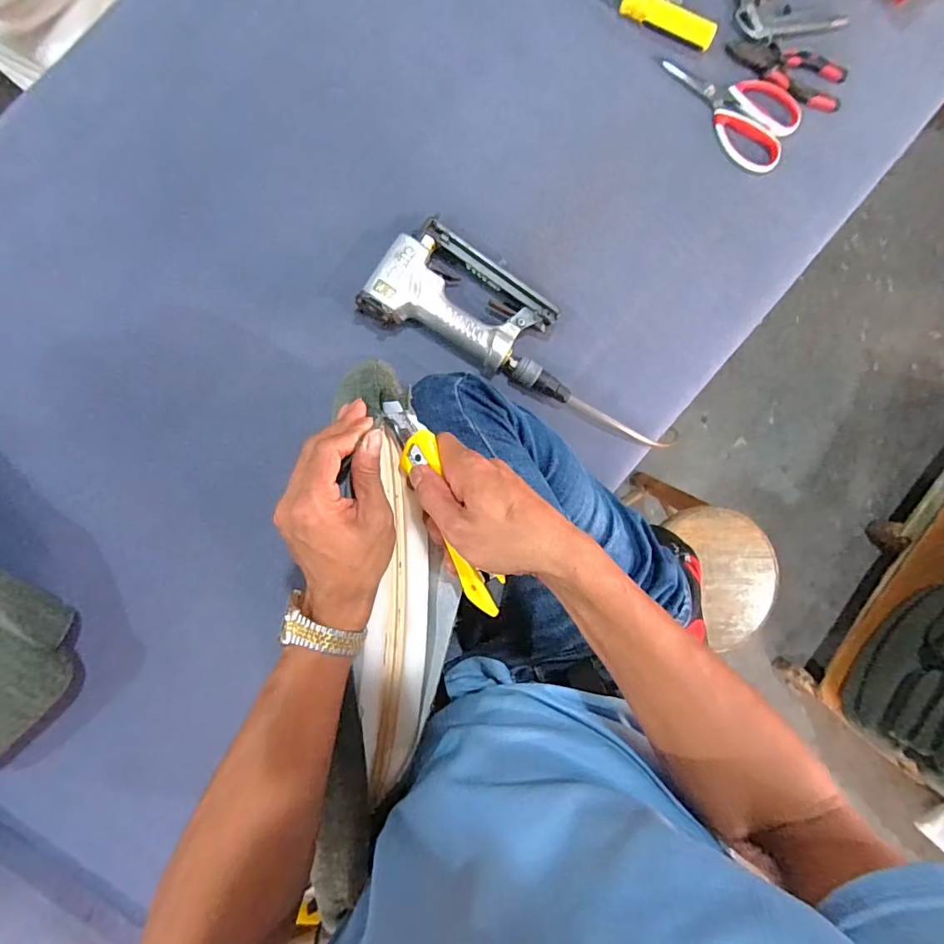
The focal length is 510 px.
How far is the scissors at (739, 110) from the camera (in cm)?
60.1
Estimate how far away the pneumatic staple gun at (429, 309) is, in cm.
56.9
